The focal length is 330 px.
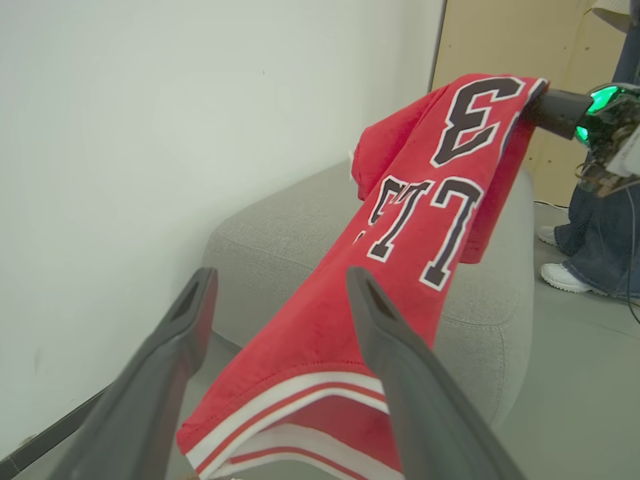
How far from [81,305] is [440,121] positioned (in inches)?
23.00

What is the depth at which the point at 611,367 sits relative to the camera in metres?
0.770

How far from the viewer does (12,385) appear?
43.4 centimetres

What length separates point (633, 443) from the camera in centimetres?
60.4

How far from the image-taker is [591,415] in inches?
25.70

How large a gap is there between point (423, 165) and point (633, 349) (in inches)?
38.42

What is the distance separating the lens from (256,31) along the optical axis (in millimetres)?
647

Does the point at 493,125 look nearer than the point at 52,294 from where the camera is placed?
Yes

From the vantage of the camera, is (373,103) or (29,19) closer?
(29,19)

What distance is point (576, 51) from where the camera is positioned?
1.554 m

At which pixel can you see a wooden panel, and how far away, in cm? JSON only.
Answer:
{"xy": [489, 40], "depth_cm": 157.5}

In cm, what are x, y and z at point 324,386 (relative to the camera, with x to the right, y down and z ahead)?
(0.1, 5.5, 12.3)

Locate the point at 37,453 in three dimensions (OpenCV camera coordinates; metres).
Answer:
(-0.480, 0.367, 0.489)

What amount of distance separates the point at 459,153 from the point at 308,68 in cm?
75.4

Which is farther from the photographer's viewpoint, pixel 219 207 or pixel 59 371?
pixel 219 207

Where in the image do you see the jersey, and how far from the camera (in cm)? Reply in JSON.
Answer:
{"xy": [421, 220], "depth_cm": 17.9}

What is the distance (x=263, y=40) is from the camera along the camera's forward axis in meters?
0.671

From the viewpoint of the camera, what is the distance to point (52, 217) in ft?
1.389

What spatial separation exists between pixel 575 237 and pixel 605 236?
0.138m
